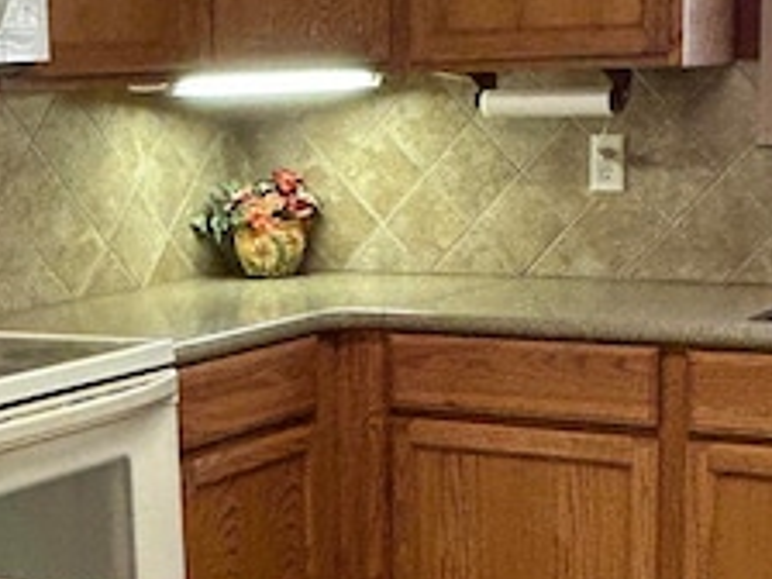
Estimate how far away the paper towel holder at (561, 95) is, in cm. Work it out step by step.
Opposite edges: (471, 98), (630, 98)
True size: about 32.6 cm
Size in pixels = 630 - 471 = 159 px
Focal length: about 1930 px
Distance from the camera = focal length * true size / size in pixels = 1930 * 32.6 / 159 = 395.7 cm
